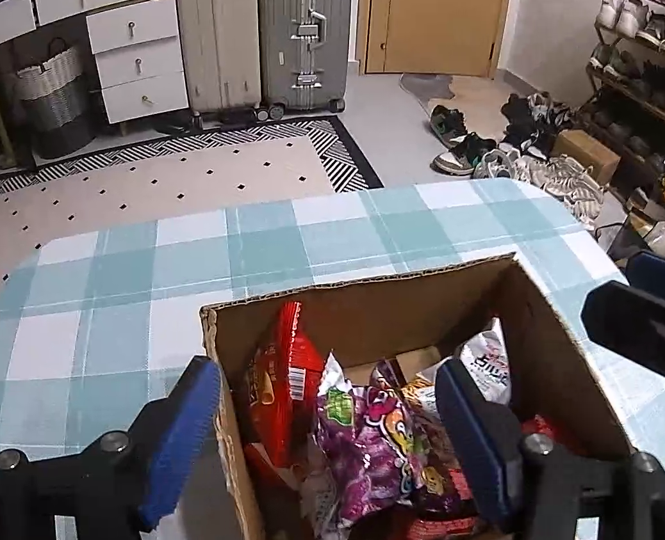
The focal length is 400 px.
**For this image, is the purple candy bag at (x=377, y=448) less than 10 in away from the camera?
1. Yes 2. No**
1.

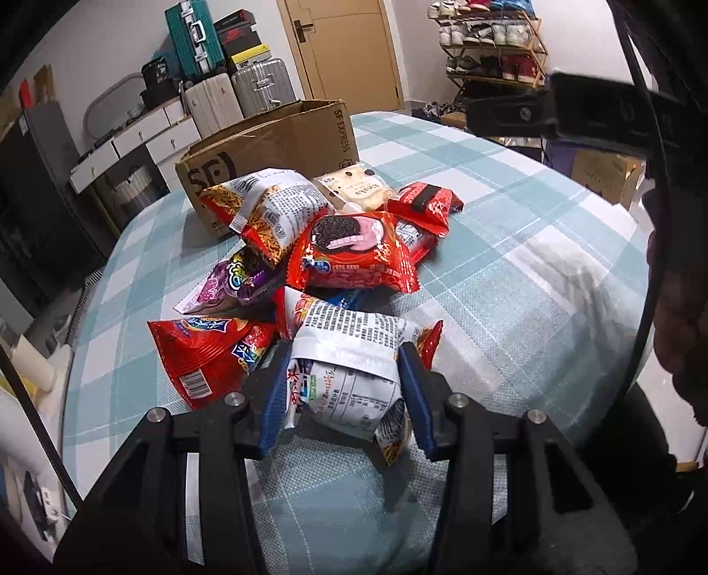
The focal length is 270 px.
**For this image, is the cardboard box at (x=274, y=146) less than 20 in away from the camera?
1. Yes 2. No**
1.

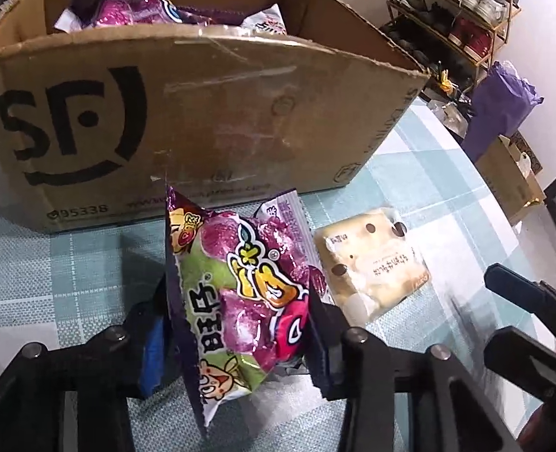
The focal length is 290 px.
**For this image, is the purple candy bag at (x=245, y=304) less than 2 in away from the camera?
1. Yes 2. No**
2.

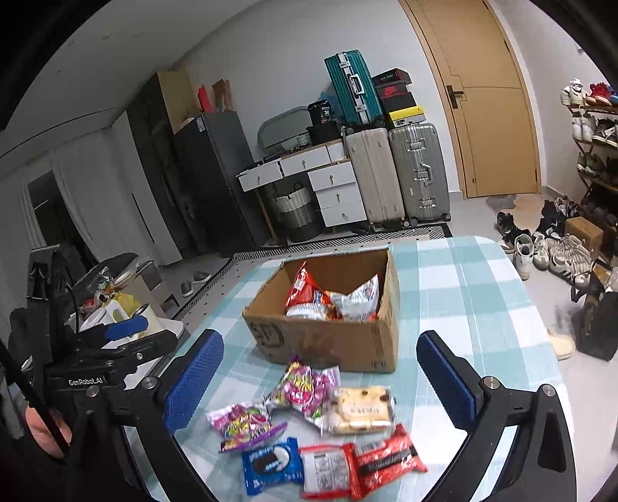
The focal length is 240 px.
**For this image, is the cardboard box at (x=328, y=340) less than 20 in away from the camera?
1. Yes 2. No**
1.

